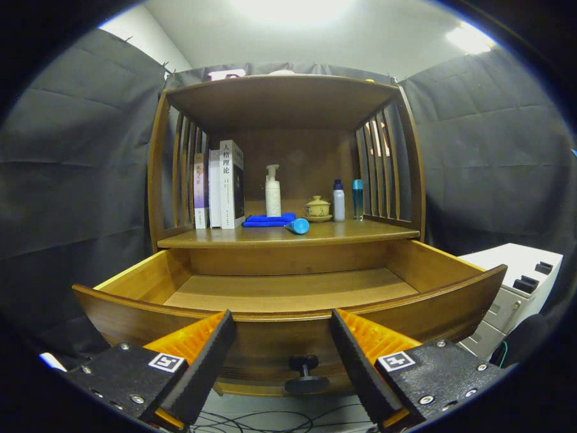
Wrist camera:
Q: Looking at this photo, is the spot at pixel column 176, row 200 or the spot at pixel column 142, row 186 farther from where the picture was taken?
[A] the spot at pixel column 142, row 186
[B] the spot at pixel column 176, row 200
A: A
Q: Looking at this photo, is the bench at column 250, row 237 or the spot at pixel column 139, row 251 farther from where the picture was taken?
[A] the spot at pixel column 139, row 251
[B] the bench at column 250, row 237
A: A
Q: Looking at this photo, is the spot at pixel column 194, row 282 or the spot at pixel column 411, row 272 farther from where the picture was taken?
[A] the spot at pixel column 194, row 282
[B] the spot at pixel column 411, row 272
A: A
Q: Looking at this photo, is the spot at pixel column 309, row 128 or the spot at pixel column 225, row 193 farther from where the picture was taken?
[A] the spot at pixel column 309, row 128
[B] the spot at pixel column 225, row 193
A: A
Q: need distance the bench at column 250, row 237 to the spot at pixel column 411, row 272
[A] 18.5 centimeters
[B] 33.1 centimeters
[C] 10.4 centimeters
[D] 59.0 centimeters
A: B
